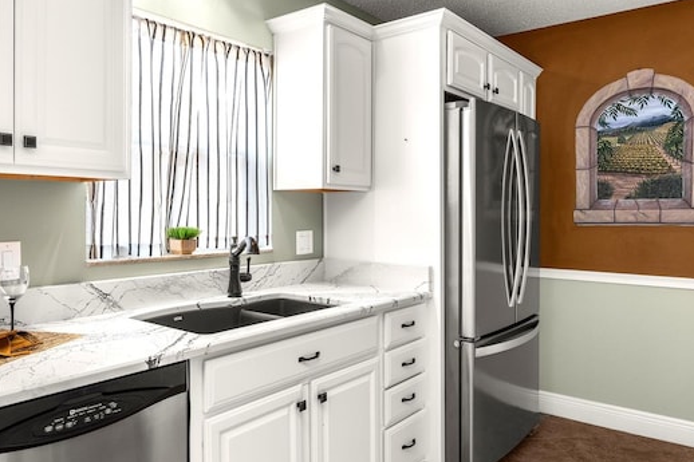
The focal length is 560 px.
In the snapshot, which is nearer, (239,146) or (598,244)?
(239,146)

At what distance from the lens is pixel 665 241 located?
3.35m

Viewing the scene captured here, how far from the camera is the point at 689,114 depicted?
3257 mm

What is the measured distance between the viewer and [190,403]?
161 cm

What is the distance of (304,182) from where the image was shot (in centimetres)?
266

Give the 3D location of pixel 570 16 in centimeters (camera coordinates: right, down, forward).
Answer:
(138, -133, 353)

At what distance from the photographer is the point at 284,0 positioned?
112 inches

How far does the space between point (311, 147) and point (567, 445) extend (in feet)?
7.16

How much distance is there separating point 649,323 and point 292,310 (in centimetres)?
220

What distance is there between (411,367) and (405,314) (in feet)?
0.85

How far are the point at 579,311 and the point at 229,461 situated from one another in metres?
2.63

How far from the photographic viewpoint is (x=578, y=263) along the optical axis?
3.63 meters

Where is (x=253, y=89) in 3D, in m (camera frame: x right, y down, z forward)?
(-0.46, -0.70, 2.73)

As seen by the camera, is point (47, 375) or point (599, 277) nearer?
point (47, 375)

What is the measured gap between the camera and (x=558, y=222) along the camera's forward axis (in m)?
3.69

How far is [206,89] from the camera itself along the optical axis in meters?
2.51

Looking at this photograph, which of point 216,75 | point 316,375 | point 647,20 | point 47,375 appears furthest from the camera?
point 647,20

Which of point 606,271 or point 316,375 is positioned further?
point 606,271

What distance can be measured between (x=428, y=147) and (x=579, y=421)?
6.92 ft

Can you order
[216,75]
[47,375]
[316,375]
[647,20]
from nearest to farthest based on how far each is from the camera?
[47,375]
[316,375]
[216,75]
[647,20]

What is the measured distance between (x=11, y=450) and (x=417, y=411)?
1825 millimetres

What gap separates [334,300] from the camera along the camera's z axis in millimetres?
2401

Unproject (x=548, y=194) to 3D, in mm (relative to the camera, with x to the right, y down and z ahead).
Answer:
(1302, -236, 3718)
